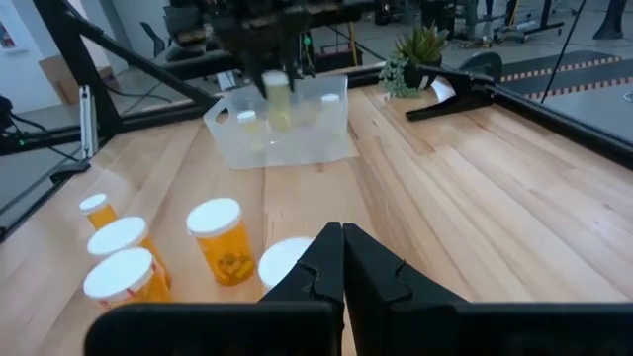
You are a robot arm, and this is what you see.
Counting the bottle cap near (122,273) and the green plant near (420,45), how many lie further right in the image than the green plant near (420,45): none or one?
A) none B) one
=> A)
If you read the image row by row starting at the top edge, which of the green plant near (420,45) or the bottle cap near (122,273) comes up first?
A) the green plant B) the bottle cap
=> A)
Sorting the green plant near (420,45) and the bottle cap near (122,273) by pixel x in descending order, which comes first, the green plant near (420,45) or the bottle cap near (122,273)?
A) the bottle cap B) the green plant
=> B)
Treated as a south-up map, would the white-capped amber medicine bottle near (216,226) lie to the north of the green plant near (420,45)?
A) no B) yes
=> B)
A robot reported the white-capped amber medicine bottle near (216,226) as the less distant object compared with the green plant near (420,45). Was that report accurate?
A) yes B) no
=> A)
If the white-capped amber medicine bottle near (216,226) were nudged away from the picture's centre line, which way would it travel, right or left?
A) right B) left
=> B)
